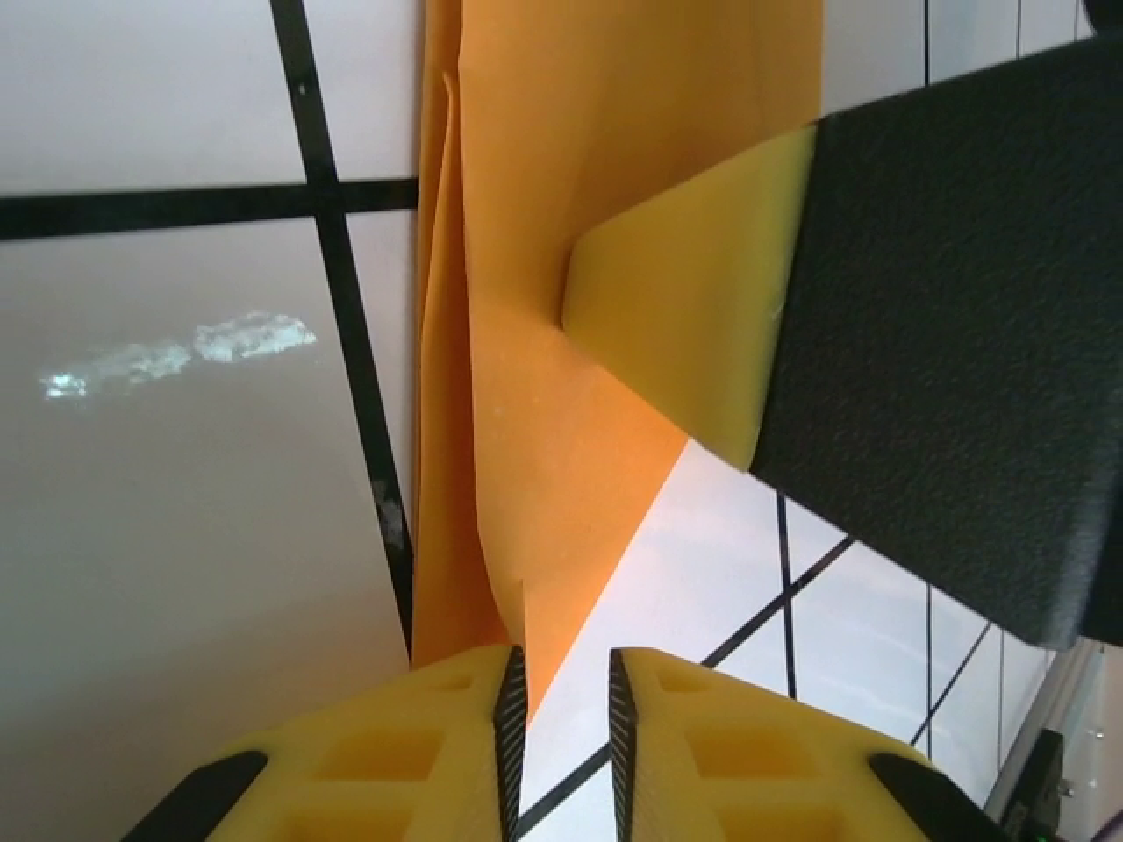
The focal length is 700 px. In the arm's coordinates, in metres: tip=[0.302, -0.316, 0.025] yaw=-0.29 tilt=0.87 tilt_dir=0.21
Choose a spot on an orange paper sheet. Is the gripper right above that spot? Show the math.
Orange paper sheet: at (527, 353)
Spot straight below the gripper: (494, 645)
Error right in the picture ≈ 0.005 m
Error up in the picture ≈ 0.044 m
Picture right, in the arm's axes = (cos(yaw), sin(yaw)) = (cos(-0.29), sin(-0.29)) = (0.958, -0.286)
Picture up, in the arm's axes = (-sin(yaw), cos(yaw)) = (0.286, 0.958)
Move = error right × picture right + error up × picture up = 0.005 × (0.958, -0.286) + 0.044 × (0.286, 0.958) = (0.017, 0.041) m
Goal = tip + move = (0.302, -0.316) + (0.017, 0.041) = (0.319, -0.275) m
Length of the move = √(0.017² + 0.041²) = 0.044 m
Lined up (within 0.02 m)? 0.044 ≥ 0.02, so no
